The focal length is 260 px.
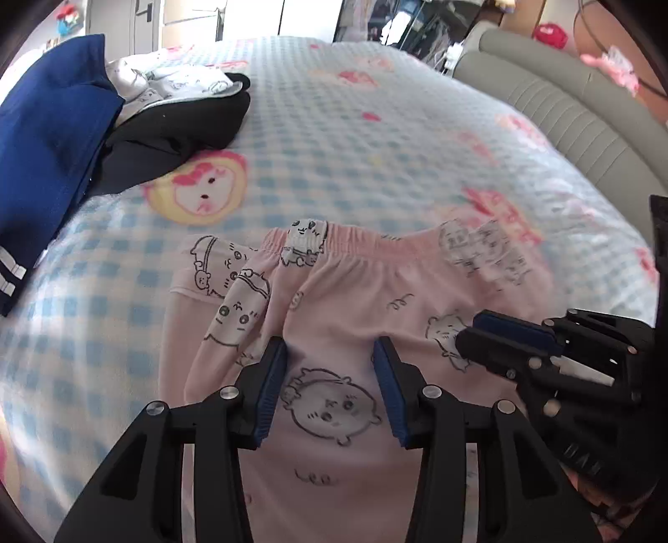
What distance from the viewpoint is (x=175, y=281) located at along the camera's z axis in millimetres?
113

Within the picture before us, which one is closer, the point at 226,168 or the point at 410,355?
the point at 410,355

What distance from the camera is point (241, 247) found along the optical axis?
13.0cm

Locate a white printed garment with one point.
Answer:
(175, 79)

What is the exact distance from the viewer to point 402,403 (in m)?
0.073

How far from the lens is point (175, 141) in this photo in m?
0.199

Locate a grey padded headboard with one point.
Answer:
(555,121)

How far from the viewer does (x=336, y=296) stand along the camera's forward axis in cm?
12.0

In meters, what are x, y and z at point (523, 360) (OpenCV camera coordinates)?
(0.088, 0.037, 0.088)

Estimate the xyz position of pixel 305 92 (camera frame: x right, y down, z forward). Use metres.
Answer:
(-0.044, -0.368, 0.411)

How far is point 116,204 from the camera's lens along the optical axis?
0.547 feet

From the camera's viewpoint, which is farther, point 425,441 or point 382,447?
point 382,447

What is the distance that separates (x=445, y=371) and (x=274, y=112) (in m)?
0.398

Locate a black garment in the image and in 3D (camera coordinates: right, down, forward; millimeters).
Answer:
[180, 125], at (-153, -159, 200)

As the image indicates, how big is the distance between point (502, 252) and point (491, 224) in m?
0.028

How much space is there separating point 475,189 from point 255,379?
0.355 metres

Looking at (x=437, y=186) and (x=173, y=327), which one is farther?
(x=437, y=186)

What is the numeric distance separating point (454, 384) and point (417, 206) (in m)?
0.173

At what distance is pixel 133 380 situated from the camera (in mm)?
95

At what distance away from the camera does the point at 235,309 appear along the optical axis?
111 mm
